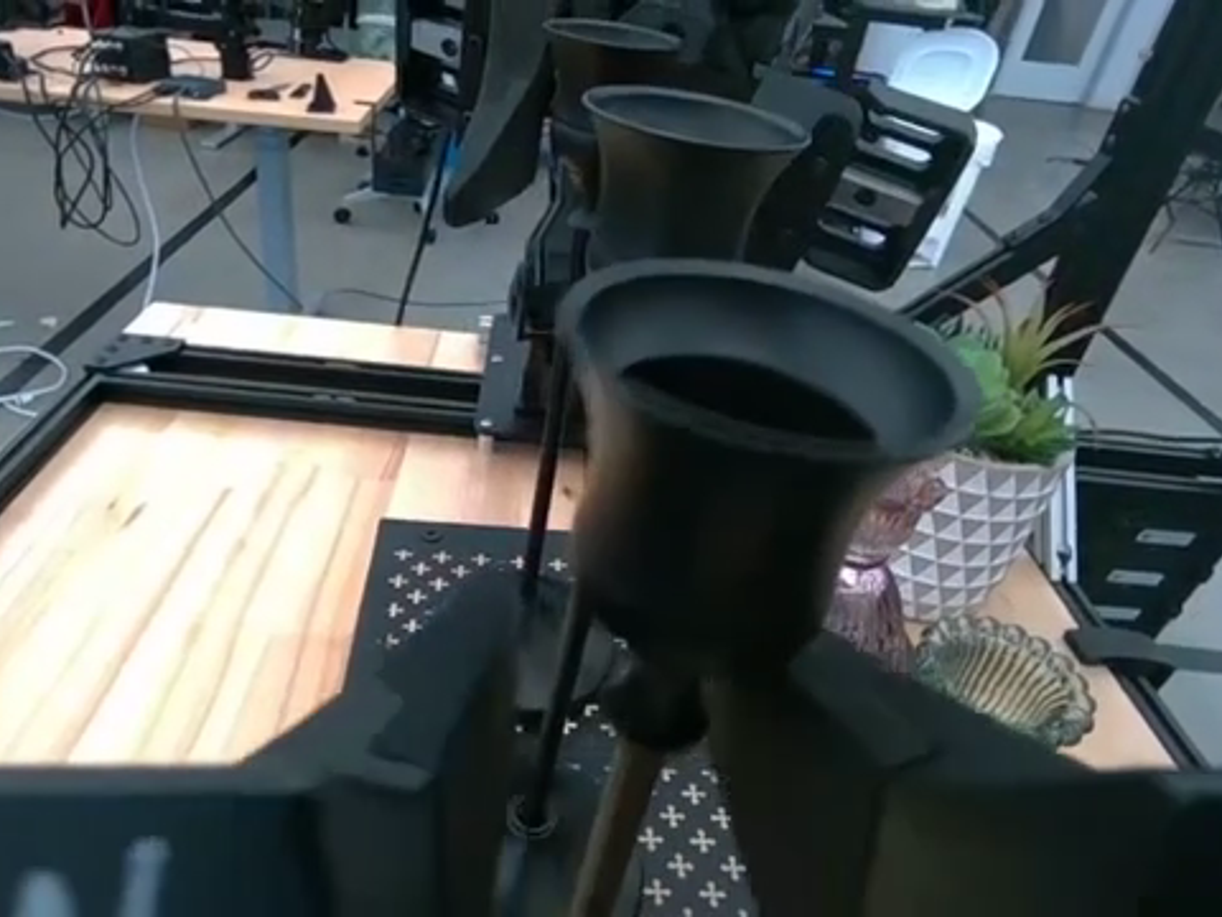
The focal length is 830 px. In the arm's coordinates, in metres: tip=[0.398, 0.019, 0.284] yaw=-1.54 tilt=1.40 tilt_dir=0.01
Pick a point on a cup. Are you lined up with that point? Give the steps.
Cup: pixel (757, 436)
Going straight down, the gripper lands at: (609, 610)
Error right in the picture ≈ 0.003 m
Error up in the picture ≈ -0.029 m (measured parallel to the ground, though from here the point appears above the landing spot)
Picture right, in the arm's axes = (cos(yaw), sin(yaw)) = (cos(-1.54), sin(-1.54)) = (0.031, -1.000)
Picture up, in the arm's axes = (-sin(yaw), cos(yaw)) = (1.000, 0.031)
Move = error right · picture right + error up · picture up = 0.003 · (0.031, -1.000) + (-0.029) · (1.000, 0.031) = (-0.029, -0.004) m
Goal = tip + move = (0.398, 0.019) + (-0.029, -0.004) = (0.369, 0.015) m
Length of the move = √((-0.029)² + (-0.004)²) = 0.029 m
Lined up (within 0.02 m)? 0.029 ≥ 0.02, so no
